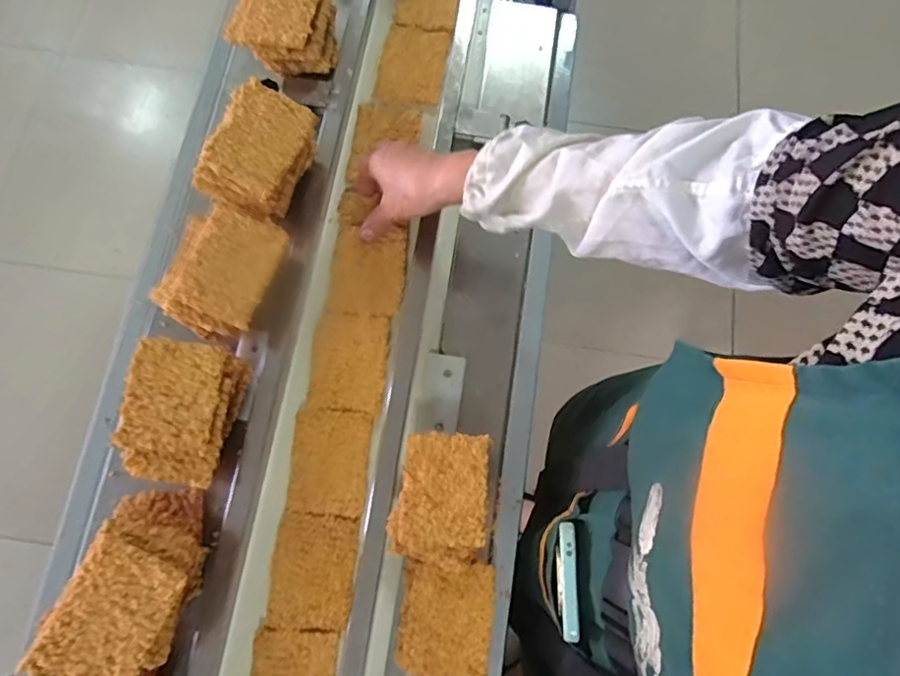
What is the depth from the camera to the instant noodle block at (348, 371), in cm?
52.0
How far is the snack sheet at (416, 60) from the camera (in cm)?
60.7
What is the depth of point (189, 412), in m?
0.445
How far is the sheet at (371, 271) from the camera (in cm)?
53.2
